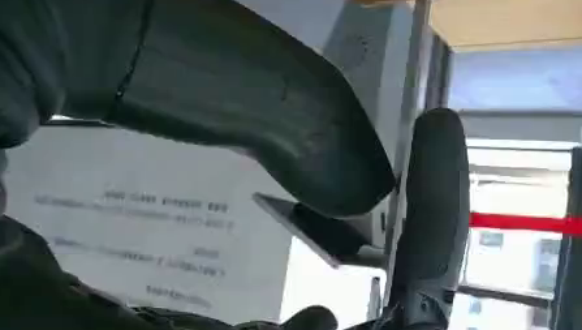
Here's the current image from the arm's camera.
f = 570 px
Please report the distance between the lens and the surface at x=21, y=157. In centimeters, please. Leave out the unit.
454

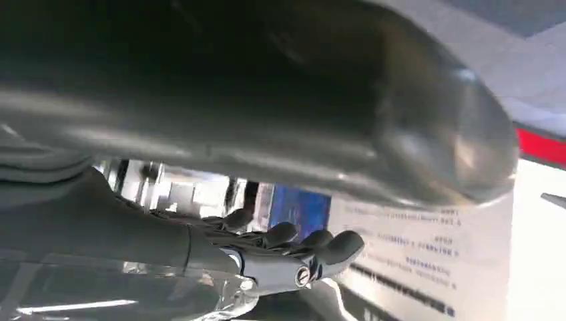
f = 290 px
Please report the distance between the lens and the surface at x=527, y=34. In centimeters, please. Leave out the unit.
140

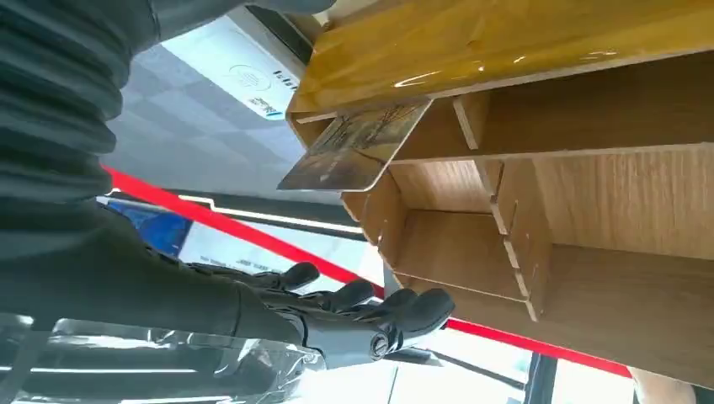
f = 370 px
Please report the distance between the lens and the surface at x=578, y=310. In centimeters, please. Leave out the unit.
20

